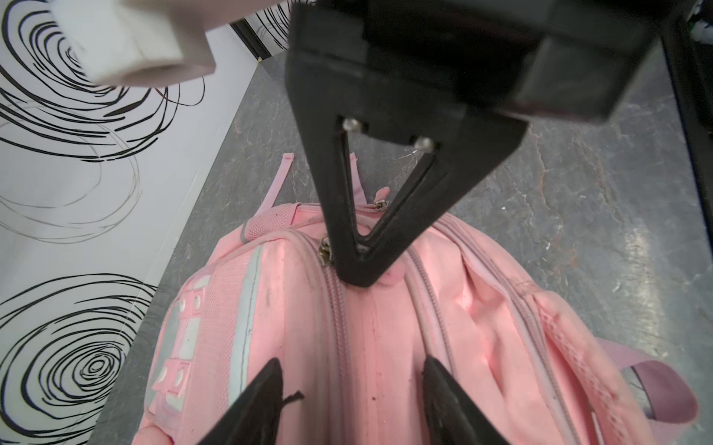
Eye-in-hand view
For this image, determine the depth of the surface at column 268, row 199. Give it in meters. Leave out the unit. 0.428
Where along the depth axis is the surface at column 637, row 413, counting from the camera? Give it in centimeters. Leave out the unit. 11.4
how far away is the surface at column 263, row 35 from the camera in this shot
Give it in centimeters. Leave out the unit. 67.3
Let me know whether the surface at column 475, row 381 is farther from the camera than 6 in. No.
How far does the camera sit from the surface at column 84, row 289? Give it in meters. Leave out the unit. 0.437
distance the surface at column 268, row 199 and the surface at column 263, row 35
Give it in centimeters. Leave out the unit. 51.3
